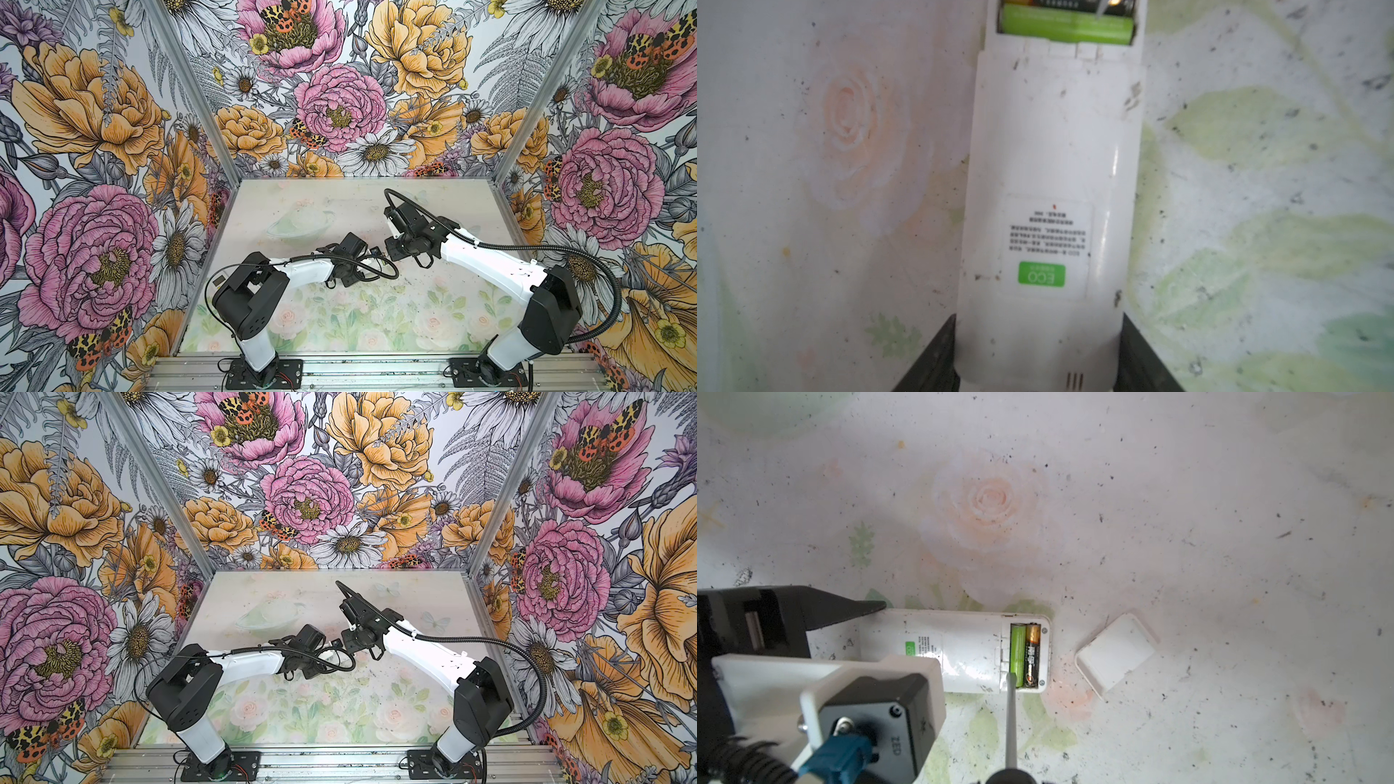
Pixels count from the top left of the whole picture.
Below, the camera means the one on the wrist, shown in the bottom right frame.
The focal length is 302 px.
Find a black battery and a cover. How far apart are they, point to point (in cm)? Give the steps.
Black battery: at (1032, 654), depth ≈ 21.4 cm
Cover: at (1116, 653), depth ≈ 22.3 cm
Difference in the image plane ≈ 6.2 cm
Depth difference = 22.3 − 21.4 = 0.9 cm
Distance = √(difference in the image plane² + depth difference²) = √(6.2² + 0.9²) = 6.3 cm
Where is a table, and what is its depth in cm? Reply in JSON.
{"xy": [1243, 529], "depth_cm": 22.5}
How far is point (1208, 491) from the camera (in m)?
0.228
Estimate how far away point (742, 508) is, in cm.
25.5
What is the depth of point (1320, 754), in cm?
21.5
